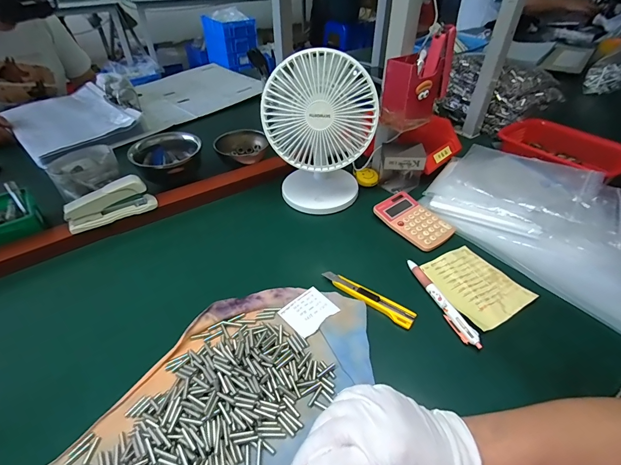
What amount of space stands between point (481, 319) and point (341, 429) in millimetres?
260

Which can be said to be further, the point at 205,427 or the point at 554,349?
the point at 554,349

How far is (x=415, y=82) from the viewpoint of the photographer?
1.569 ft

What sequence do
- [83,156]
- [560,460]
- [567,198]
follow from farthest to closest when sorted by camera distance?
[83,156]
[567,198]
[560,460]

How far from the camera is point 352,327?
39.9cm

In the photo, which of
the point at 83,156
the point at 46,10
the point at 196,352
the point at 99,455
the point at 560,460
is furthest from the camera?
the point at 46,10

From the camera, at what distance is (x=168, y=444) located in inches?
11.89

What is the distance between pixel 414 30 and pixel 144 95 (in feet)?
2.65

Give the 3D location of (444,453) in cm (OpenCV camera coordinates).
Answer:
(9.6, 15.8, 23.6)

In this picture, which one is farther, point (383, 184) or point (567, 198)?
point (383, 184)

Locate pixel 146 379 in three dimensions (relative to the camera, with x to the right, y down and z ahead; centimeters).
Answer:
(-17.6, 15.8, 36.2)

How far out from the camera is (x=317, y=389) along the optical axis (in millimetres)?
347

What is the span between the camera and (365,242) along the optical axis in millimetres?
561

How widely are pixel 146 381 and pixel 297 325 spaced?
17.2 centimetres

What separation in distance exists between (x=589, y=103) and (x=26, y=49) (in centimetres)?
166.8

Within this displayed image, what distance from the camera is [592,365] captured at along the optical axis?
36.6 centimetres

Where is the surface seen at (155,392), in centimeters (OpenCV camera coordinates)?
(-16.0, 16.6, 34.7)

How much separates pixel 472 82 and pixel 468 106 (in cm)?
5.3

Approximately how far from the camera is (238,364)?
0.36 meters

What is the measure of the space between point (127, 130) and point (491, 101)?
822mm

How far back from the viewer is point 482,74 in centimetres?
72.3

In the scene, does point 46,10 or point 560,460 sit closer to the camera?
point 560,460

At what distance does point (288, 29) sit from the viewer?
70.4 cm
